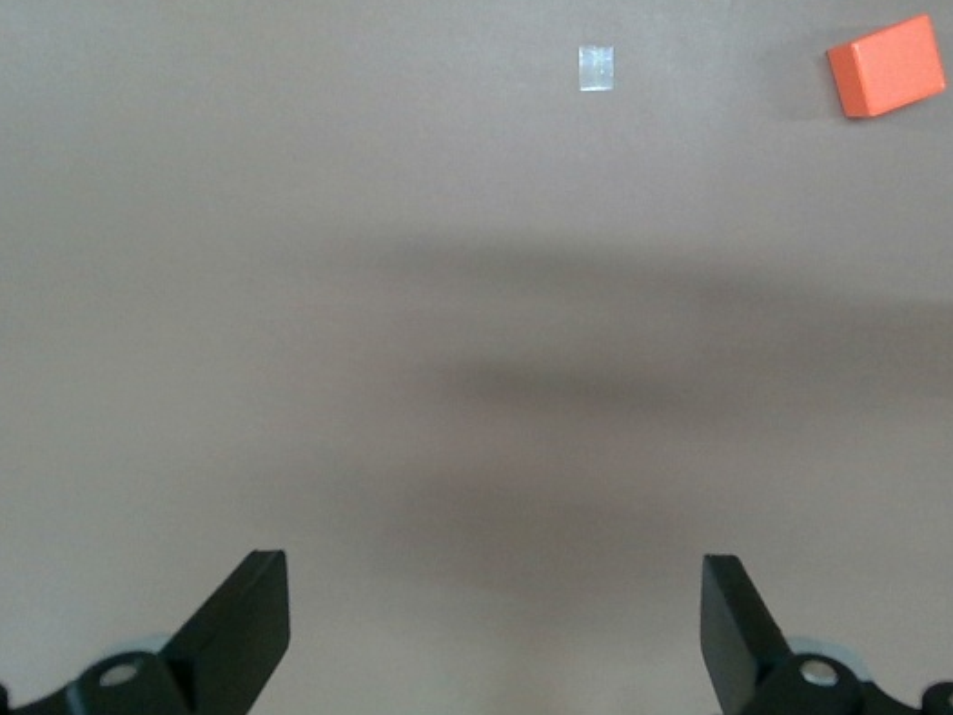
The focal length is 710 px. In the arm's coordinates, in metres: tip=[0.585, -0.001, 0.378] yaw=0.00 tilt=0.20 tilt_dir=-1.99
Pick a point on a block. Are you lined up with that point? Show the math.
Block: pixel (888, 69)
Where the gripper would land: (567, 250)
Gap right in the image ≈ 0.207 m
Gap up in the image ≈ 0.124 m
Image right, in the arm's axes = (cos(yaw), sin(yaw)) = (cos(0.00), sin(0.00)) = (1.000, 0.000)
Image up, in the arm's axes = (-sin(yaw), cos(yaw)) = (0.000, 1.000)
Move = gap right * image right + gap up * image up = 0.207 * (1.000, 0.000) + 0.124 * (0.000, 1.000) = (0.207, 0.124) m
New position = tip + move = (0.585, -0.001) + (0.207, 0.124) = (0.792, 0.123) m
Distance to move = sqrt(0.207^2 + 0.124^2) = 0.241 m
Lined up (within 0.02 m)? 0.241 >= 0.02, so no
